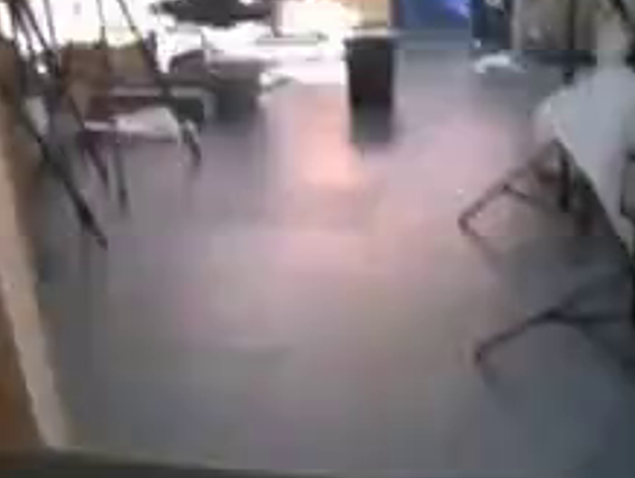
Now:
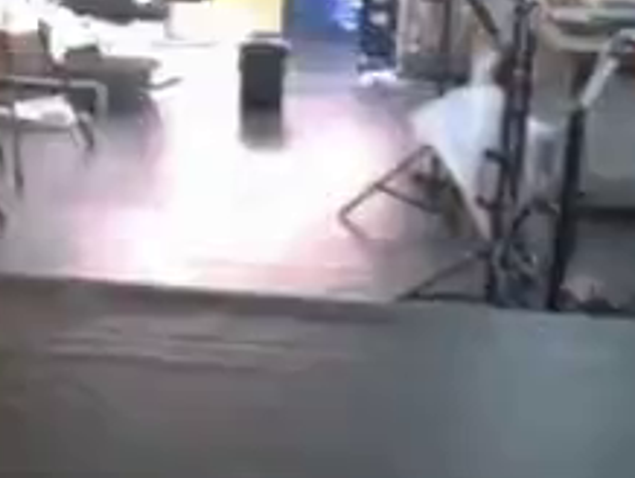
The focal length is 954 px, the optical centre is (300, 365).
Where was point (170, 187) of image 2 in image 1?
[279, 197]
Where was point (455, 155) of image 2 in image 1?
[589, 154]
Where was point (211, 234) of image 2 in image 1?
[323, 249]
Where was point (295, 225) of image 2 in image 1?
[411, 235]
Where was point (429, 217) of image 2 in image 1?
[561, 221]
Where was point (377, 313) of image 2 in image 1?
out of view
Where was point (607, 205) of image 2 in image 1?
out of view
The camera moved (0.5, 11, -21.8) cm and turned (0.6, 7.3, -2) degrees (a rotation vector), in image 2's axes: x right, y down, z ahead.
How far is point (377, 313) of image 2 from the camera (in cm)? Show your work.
Match in image 1: out of view, so can't triangulate
Estimated depth ~ 61.8 cm
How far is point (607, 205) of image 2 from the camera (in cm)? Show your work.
Match in image 1: out of view, so can't triangulate
Estimated depth ~ 367.2 cm
